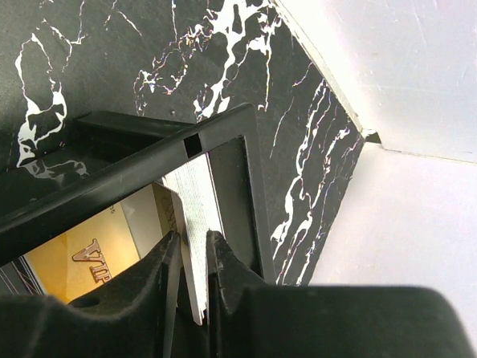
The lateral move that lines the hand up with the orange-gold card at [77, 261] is 55mm left.
